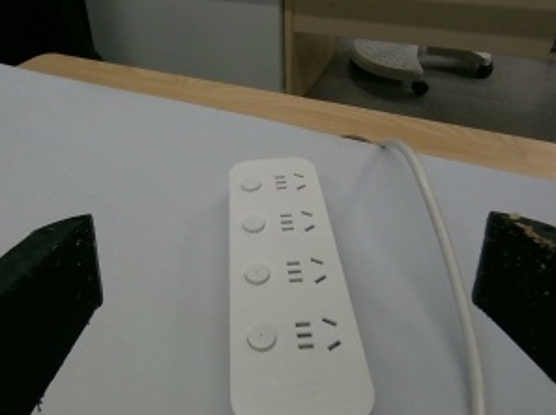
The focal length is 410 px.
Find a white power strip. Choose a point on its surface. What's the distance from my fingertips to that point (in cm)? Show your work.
Where the fingertips would meet: pixel (278, 240), depth ~ 11.2 cm
White power strip: pixel (300, 378), depth ~ 18.7 cm
Ahead = object depth - fingertip depth = 18.7 - 11.2 = 7.5 cm
Right of the fingertips ~ 1.6 cm
Down from the fingertips ~ 6.9 cm
Straight-line distance = sqrt(ahead**2 + right**2 + down**2) = sqrt(7.5**2 + 1.6**2 + 6.9**2) = 10.3 cm
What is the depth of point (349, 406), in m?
0.176
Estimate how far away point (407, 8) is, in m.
1.340
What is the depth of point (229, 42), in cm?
156.4
